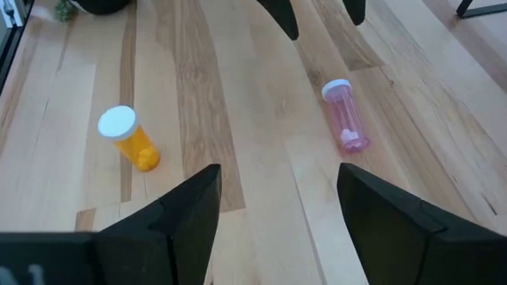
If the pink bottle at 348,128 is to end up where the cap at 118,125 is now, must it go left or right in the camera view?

left

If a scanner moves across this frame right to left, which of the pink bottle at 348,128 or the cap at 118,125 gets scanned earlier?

the pink bottle

